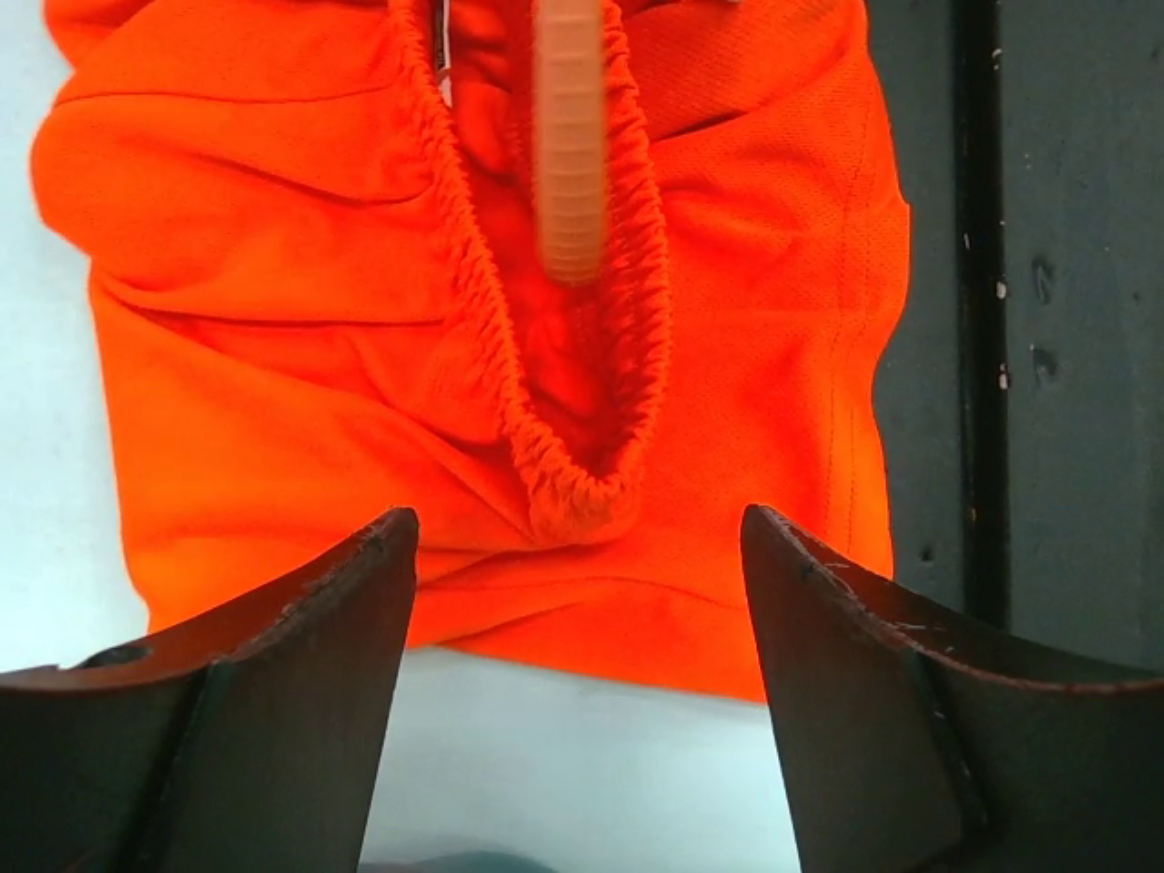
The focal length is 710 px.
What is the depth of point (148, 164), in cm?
23.2
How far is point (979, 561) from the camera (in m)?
0.237
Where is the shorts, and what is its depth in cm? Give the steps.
Position in the image: (257, 364)
Edge pixels: (100, 351), (883, 351)
Apparent size = 883 − 100 = 783 px
True size ≈ 27.0 cm
Distance from the camera = focal length × true size / apparent size = 710 × 27.0 / 783 = 24.5 cm
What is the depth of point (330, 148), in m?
0.235
